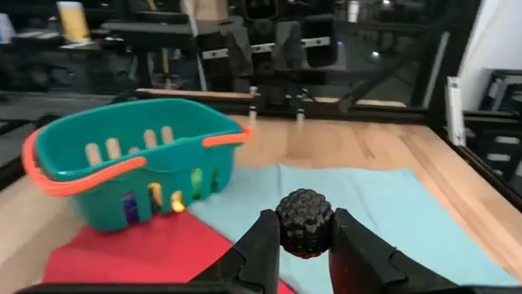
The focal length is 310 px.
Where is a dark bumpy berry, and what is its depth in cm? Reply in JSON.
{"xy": [304, 222], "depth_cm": 9.9}
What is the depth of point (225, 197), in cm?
40.7
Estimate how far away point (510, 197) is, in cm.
44.6
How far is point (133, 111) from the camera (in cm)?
42.5
